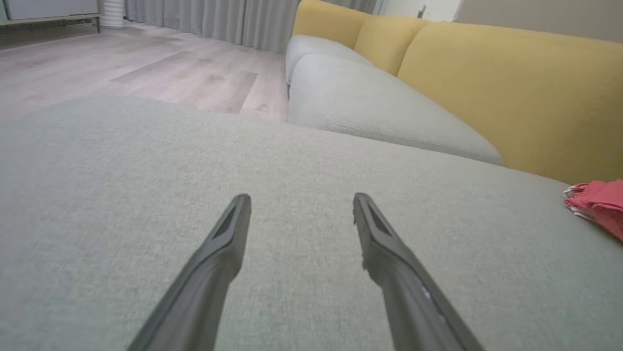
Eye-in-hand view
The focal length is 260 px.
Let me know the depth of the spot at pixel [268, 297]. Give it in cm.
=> 16.7 centimeters
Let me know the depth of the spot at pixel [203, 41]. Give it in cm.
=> 296.9 centimeters
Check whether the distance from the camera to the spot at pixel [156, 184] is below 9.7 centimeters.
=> no
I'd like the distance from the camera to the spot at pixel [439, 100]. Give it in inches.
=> 45.2 inches
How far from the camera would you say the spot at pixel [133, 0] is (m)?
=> 3.000 meters
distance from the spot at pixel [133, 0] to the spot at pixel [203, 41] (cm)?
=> 106.5 centimeters
